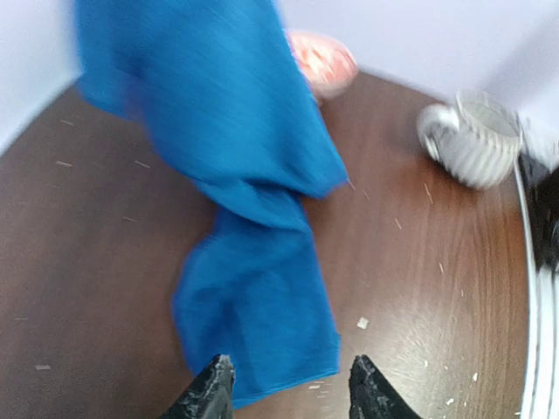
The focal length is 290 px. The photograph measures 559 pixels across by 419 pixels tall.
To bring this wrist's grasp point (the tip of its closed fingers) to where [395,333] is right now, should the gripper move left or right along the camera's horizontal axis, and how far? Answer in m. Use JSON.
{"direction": "right", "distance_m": 0.084}

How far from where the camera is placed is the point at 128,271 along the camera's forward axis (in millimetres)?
217

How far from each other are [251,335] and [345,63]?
30.3 cm

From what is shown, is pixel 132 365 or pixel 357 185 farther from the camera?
pixel 357 185

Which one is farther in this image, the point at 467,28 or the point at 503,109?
the point at 467,28

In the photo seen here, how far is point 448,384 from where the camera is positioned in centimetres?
18.7

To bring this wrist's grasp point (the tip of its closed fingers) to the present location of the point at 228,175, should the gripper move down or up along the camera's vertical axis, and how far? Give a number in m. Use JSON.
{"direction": "up", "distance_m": 0.079}

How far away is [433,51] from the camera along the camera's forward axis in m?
0.362

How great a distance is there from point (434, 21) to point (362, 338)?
0.426 metres

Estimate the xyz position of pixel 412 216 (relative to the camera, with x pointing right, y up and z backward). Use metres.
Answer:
(0.121, 0.002, -0.266)

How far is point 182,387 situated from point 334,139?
0.911 feet

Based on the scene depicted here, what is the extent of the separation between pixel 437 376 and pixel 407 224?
0.140m

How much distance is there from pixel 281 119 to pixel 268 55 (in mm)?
44

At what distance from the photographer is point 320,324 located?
0.202 metres

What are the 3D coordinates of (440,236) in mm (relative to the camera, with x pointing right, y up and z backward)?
(148, -18, -257)

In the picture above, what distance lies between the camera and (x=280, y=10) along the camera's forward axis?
394 millimetres

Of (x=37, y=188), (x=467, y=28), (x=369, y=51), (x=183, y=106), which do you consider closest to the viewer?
(x=183, y=106)

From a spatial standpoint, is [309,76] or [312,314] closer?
[312,314]

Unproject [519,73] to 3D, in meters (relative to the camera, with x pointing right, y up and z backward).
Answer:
(0.371, 0.231, -0.328)

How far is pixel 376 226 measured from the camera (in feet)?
0.845

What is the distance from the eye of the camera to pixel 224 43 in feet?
0.416

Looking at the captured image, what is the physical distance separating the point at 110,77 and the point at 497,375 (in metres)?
0.356

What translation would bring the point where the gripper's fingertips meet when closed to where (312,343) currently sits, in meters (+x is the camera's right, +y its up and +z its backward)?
(0.017, -0.036, -0.101)

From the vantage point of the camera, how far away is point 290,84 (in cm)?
16.6

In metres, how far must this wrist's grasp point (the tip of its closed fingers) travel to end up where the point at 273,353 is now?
0.105

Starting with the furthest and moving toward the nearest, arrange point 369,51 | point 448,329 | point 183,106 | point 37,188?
point 369,51, point 37,188, point 448,329, point 183,106

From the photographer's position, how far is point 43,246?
21.9 centimetres
